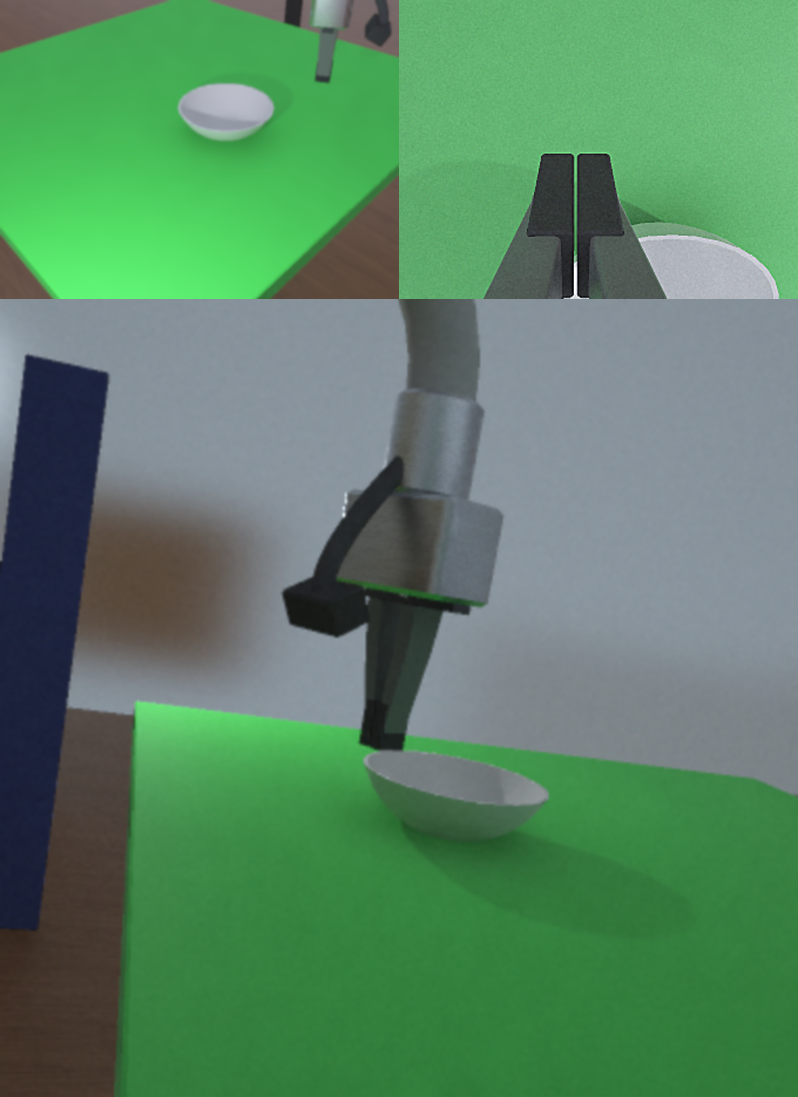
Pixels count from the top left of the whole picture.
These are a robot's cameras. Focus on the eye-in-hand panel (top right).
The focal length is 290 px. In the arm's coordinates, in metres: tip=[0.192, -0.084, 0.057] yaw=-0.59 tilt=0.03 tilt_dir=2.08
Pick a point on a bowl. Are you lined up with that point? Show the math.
Bowl: pixel (694, 286)
Spot straight below the gripper: (579, 92)
Error right in the image ≈ 0.095 m
Error up in the image ≈ -0.162 m
Image right, in the arm's axes = (cos(yaw), sin(yaw)) = (cos(-0.59), sin(-0.59)) = (0.831, -0.556)
Image up, in the arm's axes = (-sin(yaw), cos(yaw)) = (0.556, 0.831)
Move = error right × image right + error up × image up = 0.095 × (0.831, -0.556) + (-0.162) × (0.556, 0.831) = (-0.011, -0.187) m
Target = tip + move = (0.192, -0.084) + (-0.011, -0.187) = (0.181, -0.271) m
Distance to move = √((-0.011)² + (-0.187)²) = 0.187 m
Lined up (within 0.02 m)? 0.187 ≥ 0.02, so no
